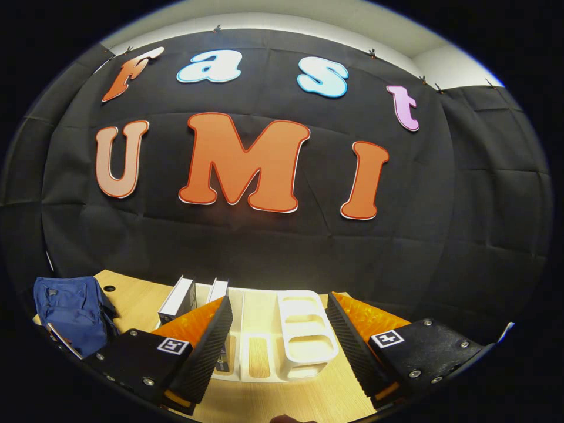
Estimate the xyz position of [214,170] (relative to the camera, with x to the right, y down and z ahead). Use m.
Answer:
(-0.208, -0.147, 0.542)

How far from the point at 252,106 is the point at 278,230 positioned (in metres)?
0.48

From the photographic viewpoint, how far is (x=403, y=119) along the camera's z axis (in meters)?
0.64

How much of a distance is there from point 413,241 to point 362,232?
35.9 centimetres

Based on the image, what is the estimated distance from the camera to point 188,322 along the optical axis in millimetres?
91

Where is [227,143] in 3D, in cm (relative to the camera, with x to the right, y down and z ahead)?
(-16.5, -24.2, 53.1)

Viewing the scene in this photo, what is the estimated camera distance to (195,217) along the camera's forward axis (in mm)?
565

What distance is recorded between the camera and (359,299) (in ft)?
2.54

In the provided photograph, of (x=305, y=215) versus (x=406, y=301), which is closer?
(x=305, y=215)

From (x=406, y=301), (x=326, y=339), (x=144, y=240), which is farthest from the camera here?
(x=406, y=301)

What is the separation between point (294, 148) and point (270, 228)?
11.95 inches

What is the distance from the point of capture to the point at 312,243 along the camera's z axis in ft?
2.16

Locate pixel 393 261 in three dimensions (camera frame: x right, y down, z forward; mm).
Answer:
(541, 268, 764)

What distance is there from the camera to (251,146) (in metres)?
0.55

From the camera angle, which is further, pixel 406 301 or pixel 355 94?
pixel 406 301

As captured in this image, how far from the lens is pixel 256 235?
615 mm

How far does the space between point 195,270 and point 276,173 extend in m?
0.48

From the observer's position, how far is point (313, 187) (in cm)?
61.9

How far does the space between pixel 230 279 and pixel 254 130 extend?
1.954 feet

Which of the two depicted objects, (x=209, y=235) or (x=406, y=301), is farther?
(x=406, y=301)

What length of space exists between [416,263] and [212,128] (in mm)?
1181

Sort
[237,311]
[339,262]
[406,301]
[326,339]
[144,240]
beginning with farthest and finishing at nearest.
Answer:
[406,301] > [339,262] > [144,240] > [237,311] > [326,339]

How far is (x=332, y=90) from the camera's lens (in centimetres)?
56.2
